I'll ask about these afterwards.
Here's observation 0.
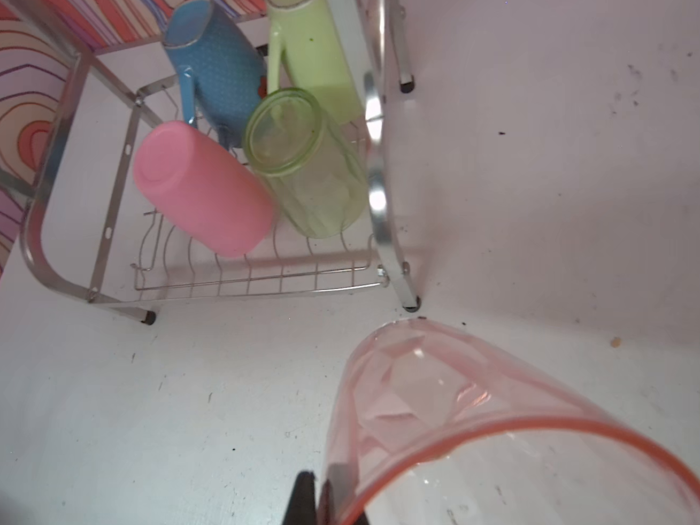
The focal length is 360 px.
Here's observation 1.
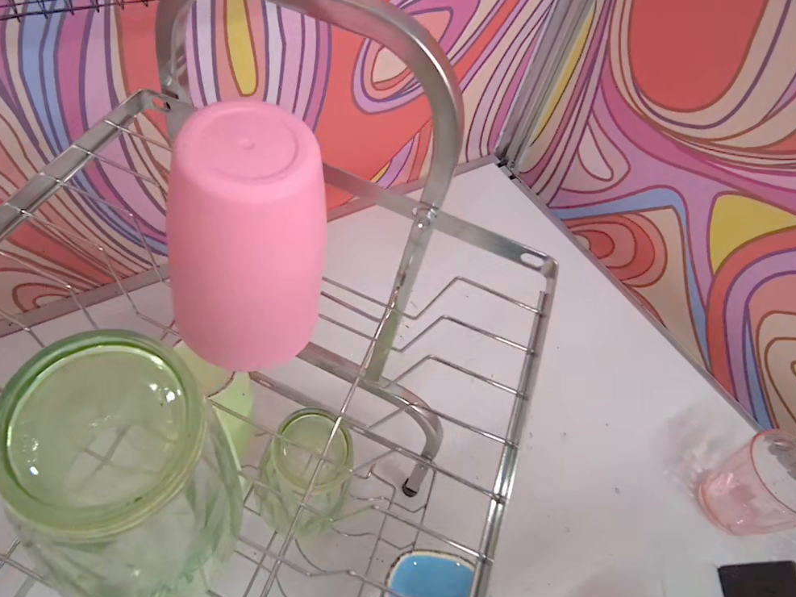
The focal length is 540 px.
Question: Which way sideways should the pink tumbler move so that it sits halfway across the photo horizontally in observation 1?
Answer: Right.

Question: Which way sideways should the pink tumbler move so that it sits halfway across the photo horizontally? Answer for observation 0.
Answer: Right.

